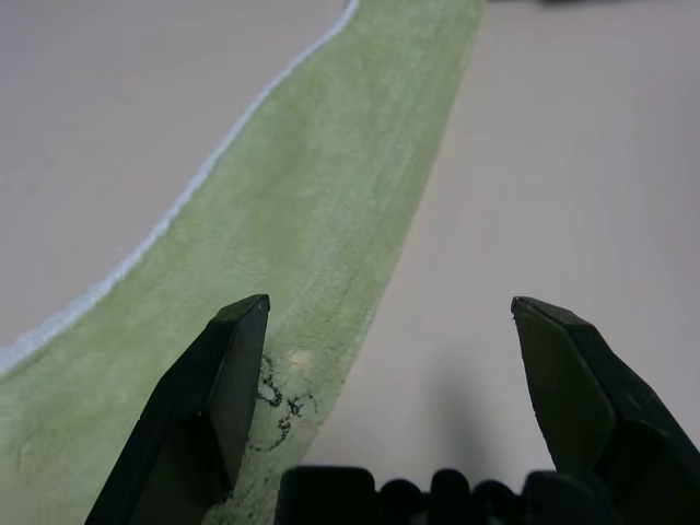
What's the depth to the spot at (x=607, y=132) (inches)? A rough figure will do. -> 11 in
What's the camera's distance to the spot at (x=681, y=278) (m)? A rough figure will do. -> 0.21 m
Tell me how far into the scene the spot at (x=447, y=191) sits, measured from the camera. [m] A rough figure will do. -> 0.25 m
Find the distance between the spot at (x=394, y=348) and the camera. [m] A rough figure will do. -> 0.20 m
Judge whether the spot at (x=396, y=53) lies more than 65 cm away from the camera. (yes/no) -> no
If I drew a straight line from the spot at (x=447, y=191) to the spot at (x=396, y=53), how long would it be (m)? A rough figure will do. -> 0.13 m
